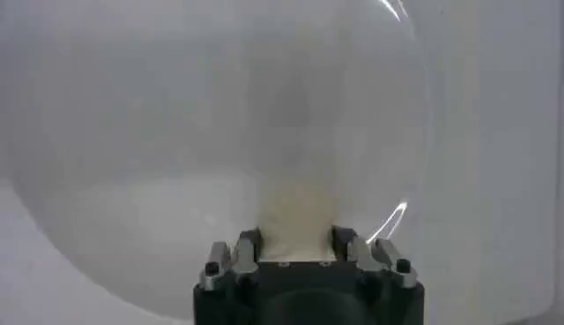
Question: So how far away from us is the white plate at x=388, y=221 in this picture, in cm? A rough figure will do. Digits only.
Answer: 27

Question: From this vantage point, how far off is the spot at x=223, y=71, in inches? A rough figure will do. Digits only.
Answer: 9

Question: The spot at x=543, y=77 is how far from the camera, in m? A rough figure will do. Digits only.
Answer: 0.30

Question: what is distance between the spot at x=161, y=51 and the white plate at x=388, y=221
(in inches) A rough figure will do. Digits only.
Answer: 9

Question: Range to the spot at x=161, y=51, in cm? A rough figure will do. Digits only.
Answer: 21

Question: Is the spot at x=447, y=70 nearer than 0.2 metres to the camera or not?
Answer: No

